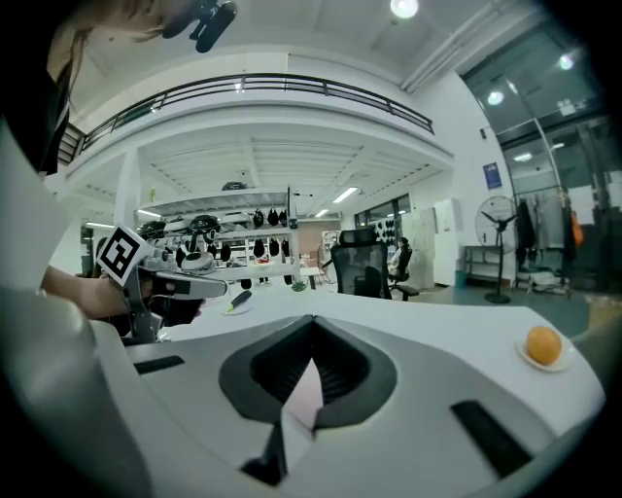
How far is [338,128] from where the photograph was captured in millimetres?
1506

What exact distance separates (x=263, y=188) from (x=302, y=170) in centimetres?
194.7

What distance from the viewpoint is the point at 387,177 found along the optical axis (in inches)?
138.26

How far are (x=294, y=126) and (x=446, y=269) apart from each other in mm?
3408

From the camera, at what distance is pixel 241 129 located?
4.426 feet

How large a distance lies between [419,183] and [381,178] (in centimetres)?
100.5

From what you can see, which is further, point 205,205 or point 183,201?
point 205,205

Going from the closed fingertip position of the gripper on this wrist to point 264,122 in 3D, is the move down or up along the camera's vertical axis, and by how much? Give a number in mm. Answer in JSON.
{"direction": "up", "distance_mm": 1437}

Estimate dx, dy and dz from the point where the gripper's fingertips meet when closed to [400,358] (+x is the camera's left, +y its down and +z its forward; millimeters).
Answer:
(-190, 181, 126)

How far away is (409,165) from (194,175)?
4771mm

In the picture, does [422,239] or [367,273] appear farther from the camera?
[422,239]

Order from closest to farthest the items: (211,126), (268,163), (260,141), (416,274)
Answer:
(211,126) < (260,141) < (268,163) < (416,274)

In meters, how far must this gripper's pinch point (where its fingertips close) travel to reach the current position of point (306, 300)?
0.574

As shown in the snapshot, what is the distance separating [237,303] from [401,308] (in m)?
0.660

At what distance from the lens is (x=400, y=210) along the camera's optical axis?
13.680 ft

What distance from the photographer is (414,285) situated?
2952 mm

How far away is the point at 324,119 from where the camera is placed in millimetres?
1456

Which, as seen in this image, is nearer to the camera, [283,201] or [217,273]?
[217,273]

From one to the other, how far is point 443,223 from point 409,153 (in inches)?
59.95

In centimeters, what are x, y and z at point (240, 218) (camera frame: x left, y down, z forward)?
(74.7, -28.5, 141.5)

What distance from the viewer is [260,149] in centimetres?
208.4

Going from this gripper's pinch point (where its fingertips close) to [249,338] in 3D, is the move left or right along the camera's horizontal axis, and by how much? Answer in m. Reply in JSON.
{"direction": "left", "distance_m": 0.174}

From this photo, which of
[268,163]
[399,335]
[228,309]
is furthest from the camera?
[268,163]

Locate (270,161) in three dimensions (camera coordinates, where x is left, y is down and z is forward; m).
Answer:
(0.797, -1.594, 2.506)

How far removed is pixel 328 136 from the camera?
1.670 m

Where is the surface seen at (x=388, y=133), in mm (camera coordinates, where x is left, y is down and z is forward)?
(-1092, -1622, 1673)

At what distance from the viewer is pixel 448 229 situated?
2.226 m
